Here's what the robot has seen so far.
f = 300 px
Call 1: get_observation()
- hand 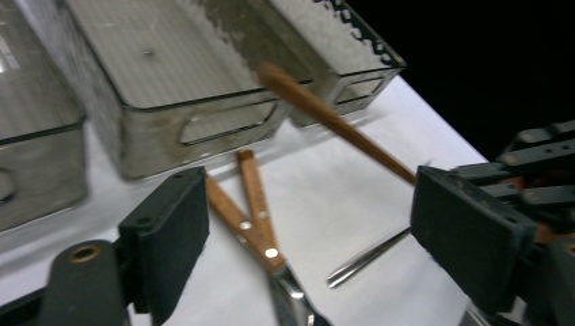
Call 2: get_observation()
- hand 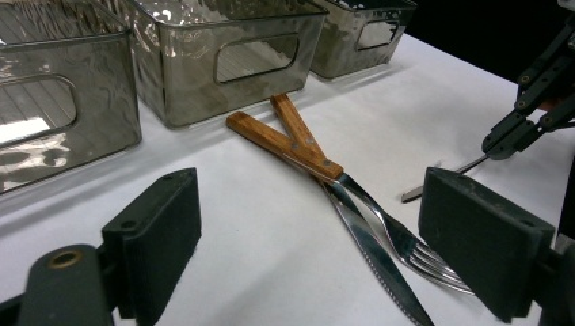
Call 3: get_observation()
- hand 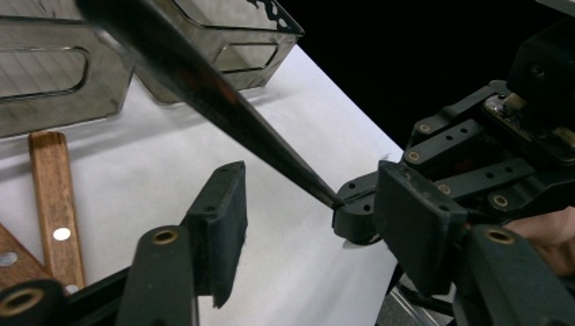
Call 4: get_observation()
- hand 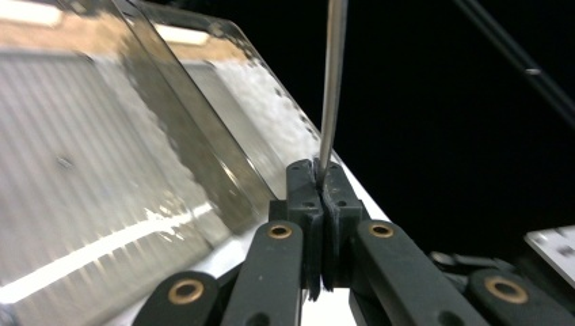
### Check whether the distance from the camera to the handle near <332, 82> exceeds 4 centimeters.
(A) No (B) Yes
B

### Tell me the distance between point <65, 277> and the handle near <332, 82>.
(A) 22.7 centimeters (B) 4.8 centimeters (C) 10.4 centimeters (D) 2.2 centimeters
A

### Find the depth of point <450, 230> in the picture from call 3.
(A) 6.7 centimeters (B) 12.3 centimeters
A

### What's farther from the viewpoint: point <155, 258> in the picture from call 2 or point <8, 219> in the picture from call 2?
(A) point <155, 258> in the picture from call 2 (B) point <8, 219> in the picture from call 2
B

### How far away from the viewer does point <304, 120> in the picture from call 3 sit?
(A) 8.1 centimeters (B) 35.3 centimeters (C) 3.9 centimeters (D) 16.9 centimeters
B

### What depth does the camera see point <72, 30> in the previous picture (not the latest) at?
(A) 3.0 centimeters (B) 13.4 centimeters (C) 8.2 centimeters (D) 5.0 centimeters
B

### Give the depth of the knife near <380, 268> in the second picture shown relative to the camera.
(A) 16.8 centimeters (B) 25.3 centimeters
A

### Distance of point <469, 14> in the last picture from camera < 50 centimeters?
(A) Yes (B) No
B

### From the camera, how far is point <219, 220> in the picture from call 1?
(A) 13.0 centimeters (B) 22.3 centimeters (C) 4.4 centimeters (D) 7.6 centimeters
B

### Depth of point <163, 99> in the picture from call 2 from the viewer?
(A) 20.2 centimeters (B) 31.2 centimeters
A

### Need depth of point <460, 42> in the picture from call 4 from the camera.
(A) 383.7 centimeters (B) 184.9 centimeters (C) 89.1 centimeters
C

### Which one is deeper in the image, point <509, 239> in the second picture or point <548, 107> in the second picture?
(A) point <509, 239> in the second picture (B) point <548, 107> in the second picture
B

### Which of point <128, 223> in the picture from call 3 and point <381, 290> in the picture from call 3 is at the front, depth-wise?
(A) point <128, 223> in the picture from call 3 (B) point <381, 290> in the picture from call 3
A

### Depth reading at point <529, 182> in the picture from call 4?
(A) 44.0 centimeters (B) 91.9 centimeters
B

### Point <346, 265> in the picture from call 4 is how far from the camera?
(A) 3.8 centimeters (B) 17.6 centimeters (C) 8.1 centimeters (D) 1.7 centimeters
C

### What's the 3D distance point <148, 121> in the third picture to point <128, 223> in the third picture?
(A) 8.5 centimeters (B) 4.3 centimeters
A

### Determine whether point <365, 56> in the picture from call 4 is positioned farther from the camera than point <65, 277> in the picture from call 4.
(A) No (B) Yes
B

